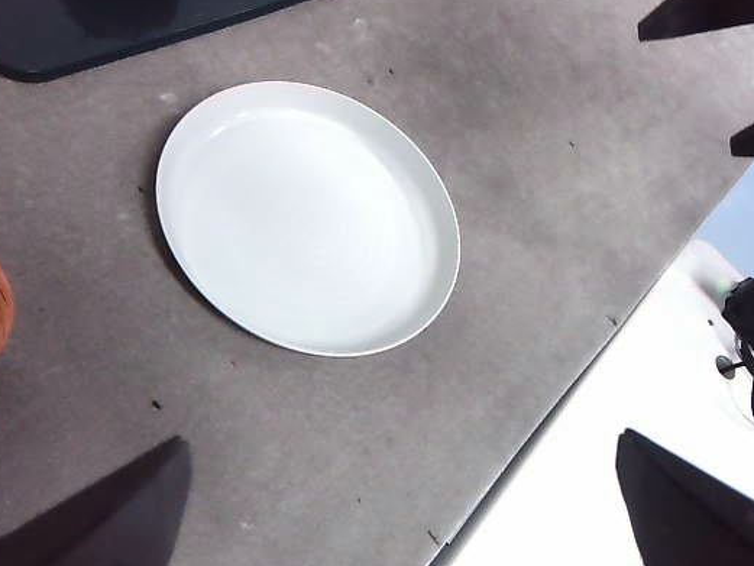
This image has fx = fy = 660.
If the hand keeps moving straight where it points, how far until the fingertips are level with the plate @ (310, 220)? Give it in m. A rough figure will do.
Roughly 0.29 m

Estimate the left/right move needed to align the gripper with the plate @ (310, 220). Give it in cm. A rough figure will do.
6 cm to the left

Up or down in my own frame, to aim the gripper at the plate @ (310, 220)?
Down

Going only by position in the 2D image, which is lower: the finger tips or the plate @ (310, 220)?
The finger tips

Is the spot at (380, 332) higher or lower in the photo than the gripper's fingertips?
Higher

